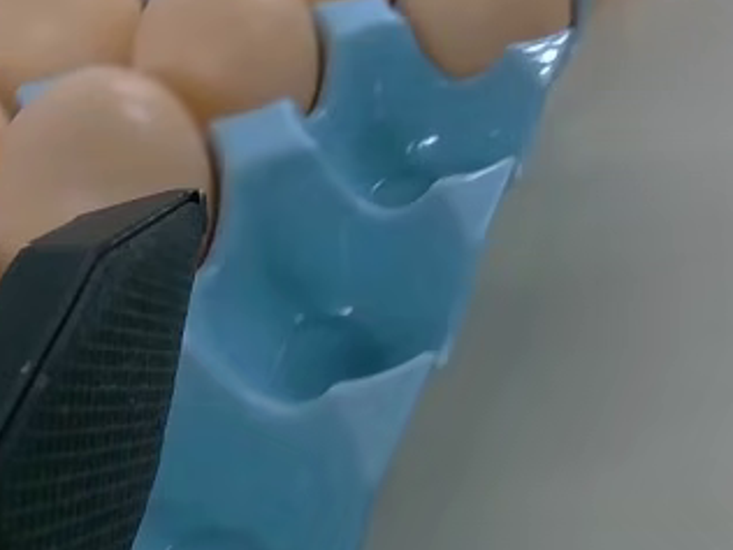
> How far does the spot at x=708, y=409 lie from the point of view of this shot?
16.8 cm
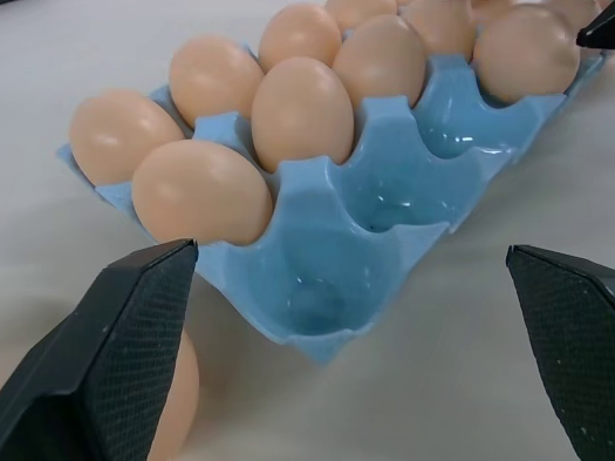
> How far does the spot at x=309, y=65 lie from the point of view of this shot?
16.5 cm
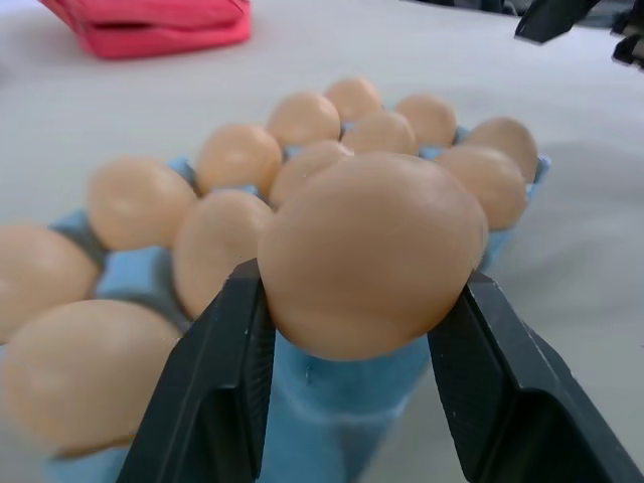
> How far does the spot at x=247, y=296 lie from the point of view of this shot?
7.2 cm
